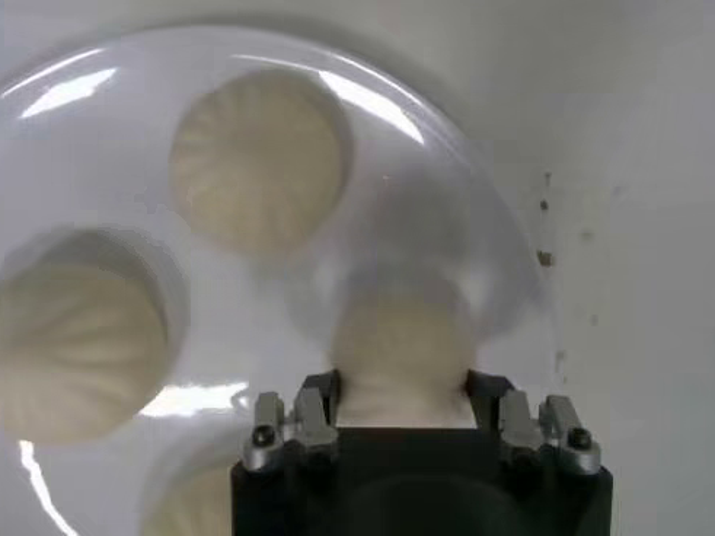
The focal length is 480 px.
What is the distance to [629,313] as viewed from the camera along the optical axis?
0.884 feet

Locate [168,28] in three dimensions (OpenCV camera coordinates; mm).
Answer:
(-89, -113, 230)

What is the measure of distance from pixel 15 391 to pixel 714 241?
1.242ft

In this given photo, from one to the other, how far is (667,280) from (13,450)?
36.2 centimetres

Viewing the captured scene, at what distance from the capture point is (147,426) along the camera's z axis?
24.3cm

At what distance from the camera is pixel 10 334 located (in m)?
0.216

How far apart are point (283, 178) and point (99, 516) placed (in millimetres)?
190

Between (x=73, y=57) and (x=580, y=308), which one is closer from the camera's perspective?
(x=73, y=57)

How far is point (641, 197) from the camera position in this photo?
0.893ft

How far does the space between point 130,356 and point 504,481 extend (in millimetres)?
175

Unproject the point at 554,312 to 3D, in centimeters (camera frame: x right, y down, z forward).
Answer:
(10.9, 2.4, 25.7)

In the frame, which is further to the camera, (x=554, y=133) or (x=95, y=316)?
(x=554, y=133)

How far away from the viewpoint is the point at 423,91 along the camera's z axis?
25.9 cm

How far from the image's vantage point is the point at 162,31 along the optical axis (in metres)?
0.229

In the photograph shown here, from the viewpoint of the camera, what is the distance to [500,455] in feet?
0.496

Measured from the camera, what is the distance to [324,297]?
247 millimetres

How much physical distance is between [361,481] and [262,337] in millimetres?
124

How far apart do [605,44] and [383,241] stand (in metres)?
0.178

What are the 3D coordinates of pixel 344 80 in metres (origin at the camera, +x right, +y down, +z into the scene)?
(-0.006, -0.093, 0.238)

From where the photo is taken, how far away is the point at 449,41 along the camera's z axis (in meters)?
0.262

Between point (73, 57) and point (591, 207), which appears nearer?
point (73, 57)
